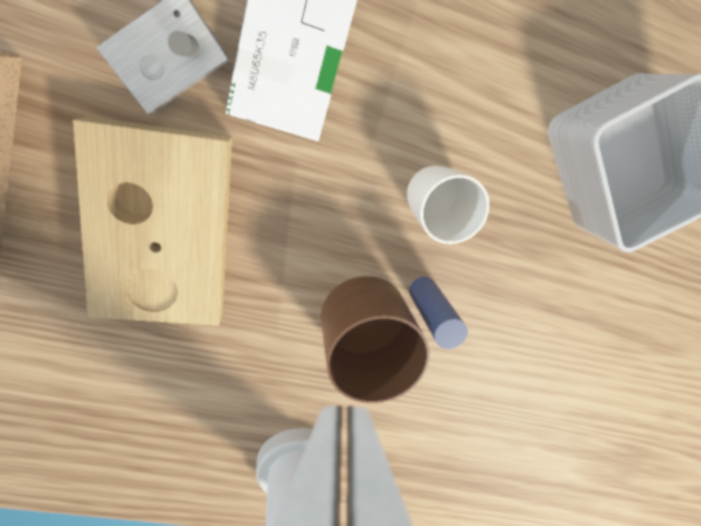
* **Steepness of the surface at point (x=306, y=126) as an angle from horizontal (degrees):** 0
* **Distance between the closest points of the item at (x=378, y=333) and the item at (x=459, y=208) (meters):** 0.06
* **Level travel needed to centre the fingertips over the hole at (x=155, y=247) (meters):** 0.14
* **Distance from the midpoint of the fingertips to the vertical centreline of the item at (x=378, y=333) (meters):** 0.17
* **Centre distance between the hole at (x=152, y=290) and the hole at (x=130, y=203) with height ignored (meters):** 0.07
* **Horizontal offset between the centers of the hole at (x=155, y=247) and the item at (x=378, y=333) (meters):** 0.20
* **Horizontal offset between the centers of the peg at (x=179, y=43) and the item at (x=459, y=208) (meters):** 0.22
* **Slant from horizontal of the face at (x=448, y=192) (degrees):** 1
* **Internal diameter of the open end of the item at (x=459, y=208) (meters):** 0.05
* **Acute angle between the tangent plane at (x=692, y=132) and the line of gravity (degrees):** 0
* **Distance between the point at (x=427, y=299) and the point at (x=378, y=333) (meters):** 0.07
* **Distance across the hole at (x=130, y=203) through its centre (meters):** 0.03
